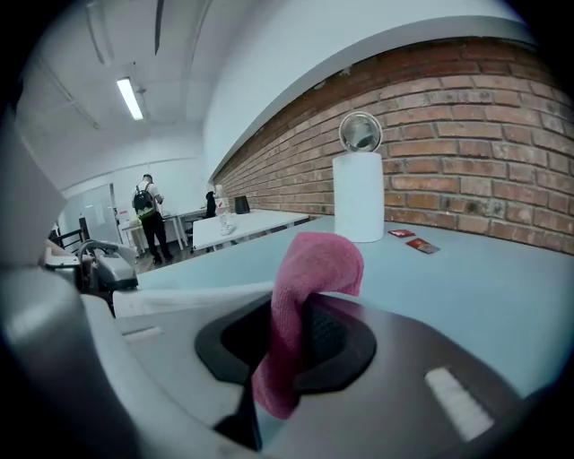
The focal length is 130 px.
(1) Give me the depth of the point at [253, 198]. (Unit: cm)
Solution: Approximately 133.7 cm
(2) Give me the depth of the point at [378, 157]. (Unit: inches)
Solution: Approximately 10.6 in
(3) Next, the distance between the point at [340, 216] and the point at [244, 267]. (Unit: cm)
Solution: Approximately 26.4 cm
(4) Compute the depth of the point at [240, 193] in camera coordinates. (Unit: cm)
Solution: Approximately 160.3 cm
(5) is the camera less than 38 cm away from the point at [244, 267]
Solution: Yes
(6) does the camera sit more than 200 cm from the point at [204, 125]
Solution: Yes
